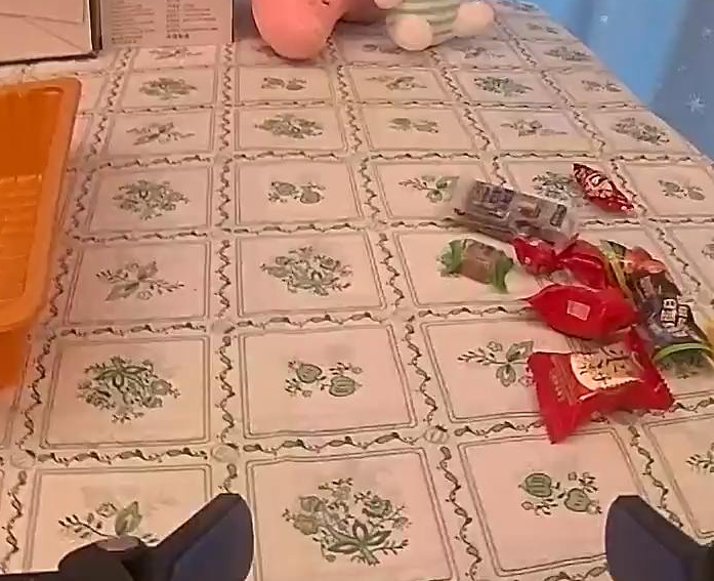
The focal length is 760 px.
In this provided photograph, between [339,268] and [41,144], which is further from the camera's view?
[41,144]

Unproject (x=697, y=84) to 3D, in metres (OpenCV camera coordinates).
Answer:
(0.484, -0.303, 0.998)

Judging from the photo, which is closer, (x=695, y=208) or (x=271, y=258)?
(x=271, y=258)

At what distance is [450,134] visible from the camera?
60.1cm

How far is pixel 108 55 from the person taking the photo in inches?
27.56

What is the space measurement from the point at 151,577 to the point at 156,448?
0.868 feet

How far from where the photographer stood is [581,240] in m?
0.51

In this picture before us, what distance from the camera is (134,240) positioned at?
1.559ft

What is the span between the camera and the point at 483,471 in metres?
0.35

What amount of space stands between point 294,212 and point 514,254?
0.484ft

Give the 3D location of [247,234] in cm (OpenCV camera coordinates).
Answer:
(-7.0, -3.6, 48.6)

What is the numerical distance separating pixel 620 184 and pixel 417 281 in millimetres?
216

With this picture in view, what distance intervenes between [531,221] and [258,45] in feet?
1.25

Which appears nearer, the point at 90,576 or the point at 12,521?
the point at 90,576

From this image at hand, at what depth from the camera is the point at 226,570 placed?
117 mm

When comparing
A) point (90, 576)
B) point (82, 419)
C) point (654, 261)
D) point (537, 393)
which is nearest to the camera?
point (90, 576)

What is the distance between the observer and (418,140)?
59.0 cm

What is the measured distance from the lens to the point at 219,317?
42.4 cm

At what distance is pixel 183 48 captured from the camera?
71.6 cm

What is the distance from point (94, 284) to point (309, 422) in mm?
167

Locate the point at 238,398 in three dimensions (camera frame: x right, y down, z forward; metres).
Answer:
(-0.060, 0.053, 0.377)

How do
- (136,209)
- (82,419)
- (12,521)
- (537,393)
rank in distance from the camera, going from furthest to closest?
(136,209)
(537,393)
(82,419)
(12,521)

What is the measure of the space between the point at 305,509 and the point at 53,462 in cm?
12.3
